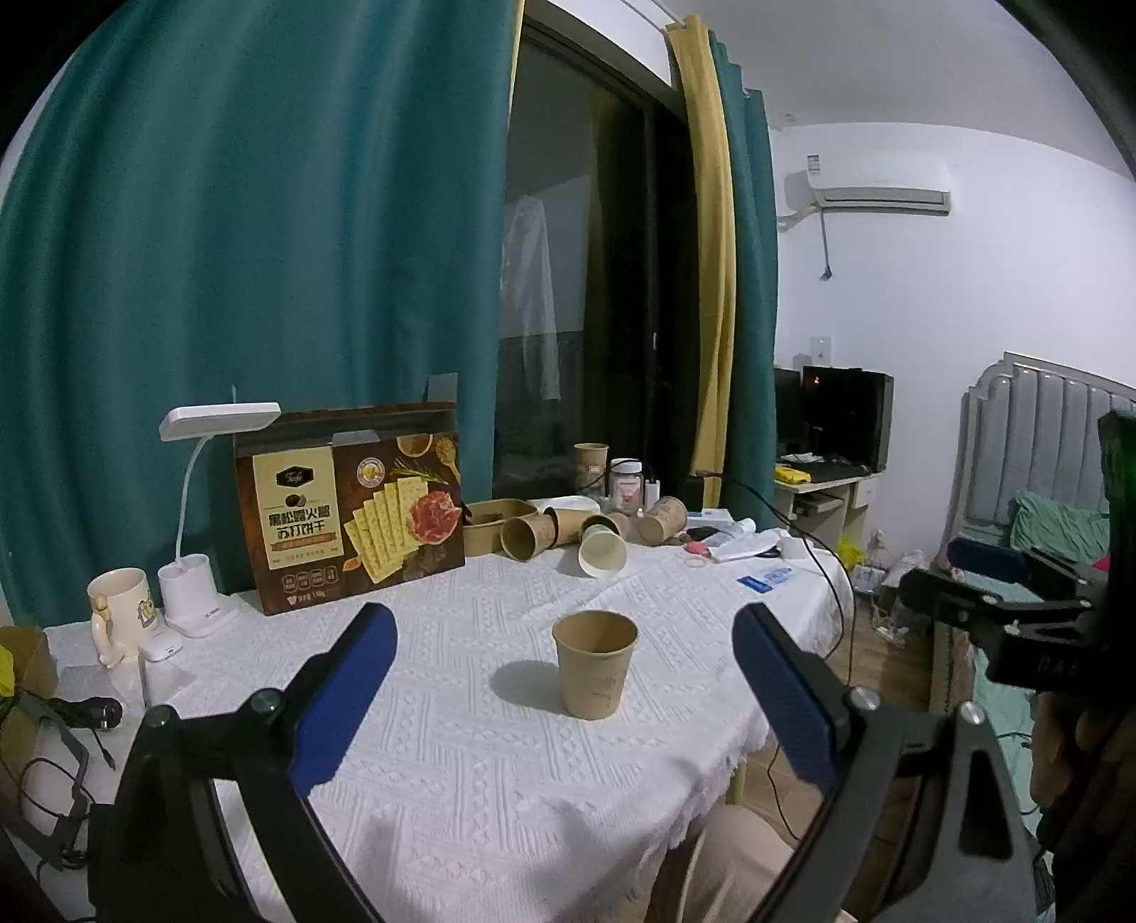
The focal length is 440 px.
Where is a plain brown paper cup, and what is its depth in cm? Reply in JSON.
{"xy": [526, 537], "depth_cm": 72.9}
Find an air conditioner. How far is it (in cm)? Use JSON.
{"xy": [853, 187], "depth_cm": 150.3}
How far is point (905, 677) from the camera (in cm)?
125.6
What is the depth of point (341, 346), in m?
0.601
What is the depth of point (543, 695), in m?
0.389
